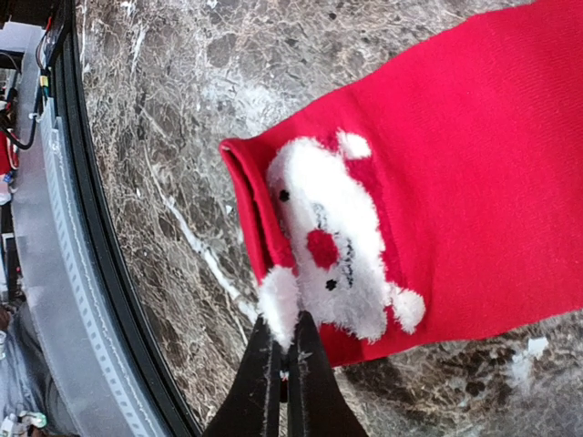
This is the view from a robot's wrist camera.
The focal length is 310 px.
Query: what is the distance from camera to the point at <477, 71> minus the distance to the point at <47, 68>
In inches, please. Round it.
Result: -9
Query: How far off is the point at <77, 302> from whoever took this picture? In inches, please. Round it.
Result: 9
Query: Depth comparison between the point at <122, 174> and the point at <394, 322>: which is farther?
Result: point at <122, 174>
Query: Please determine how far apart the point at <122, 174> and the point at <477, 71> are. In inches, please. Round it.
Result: 7
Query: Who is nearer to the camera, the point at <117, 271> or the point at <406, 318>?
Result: point at <406, 318>
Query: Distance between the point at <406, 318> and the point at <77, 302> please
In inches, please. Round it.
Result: 11
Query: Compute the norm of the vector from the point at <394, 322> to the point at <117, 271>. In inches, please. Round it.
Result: 7
